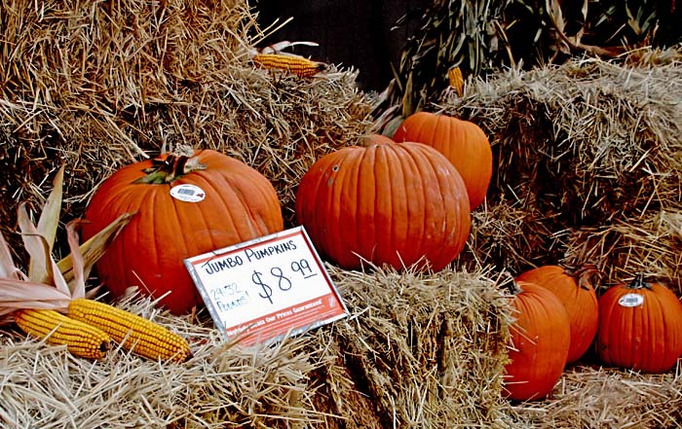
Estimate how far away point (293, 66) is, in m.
2.326
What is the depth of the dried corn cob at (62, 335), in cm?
128.5
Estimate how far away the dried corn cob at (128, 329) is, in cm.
130.2
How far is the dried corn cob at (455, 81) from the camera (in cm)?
336.7
